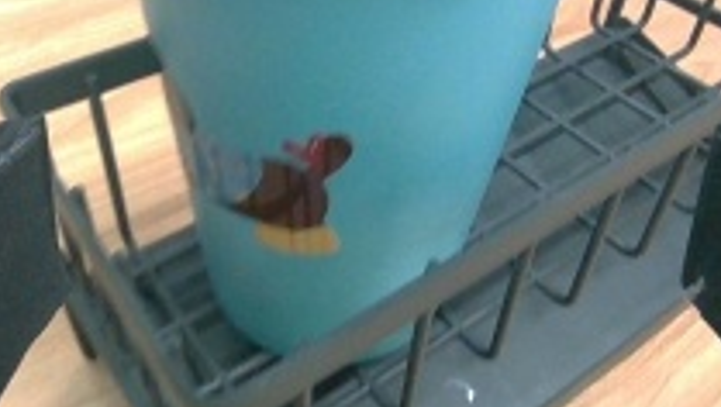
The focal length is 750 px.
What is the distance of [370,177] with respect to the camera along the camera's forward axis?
0.125 m

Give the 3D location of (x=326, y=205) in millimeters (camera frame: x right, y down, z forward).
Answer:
(-6, 0, 130)

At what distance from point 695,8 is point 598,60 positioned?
0.041 m

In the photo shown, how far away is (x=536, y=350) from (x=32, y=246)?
164 millimetres

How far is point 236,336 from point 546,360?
0.291ft

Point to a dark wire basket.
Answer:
[681,50]

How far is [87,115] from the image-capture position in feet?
0.992

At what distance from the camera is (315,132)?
0.117 meters

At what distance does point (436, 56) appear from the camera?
10.7 centimetres

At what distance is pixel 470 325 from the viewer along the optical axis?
212 millimetres

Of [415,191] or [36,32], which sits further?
[36,32]

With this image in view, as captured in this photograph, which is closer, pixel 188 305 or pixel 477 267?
pixel 477 267

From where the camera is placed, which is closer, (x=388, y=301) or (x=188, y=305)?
(x=388, y=301)

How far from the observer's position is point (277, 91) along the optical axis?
111 mm

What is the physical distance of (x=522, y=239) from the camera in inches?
5.40

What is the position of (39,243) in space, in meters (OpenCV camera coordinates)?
(-0.037, 0.005, 0.085)

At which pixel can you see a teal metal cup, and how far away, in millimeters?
(367, 50), 103 millimeters

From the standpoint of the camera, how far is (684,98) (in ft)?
0.918

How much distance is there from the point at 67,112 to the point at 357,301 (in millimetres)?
200
